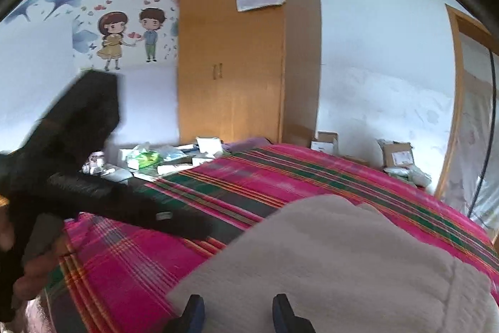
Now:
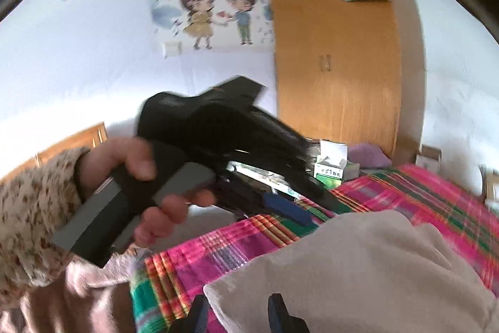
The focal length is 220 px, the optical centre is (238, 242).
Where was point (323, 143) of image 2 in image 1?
[200, 140]
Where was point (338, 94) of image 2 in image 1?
[228, 97]
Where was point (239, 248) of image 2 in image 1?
hidden
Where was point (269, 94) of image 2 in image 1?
[169, 105]
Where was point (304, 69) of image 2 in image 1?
[200, 78]
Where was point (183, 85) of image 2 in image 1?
hidden
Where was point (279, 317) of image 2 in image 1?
on the gripper
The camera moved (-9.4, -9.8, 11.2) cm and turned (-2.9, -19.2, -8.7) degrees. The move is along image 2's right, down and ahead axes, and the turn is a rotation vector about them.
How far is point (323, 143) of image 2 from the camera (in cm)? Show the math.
Match in image 1: (200, 140)
Lens distortion: too large to triangulate
Depth by eye ≈ 58.1 cm
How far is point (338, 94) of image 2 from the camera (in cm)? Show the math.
Match in image 1: (228, 97)
Lens distortion: too large to triangulate
Depth by eye ≈ 82.9 cm
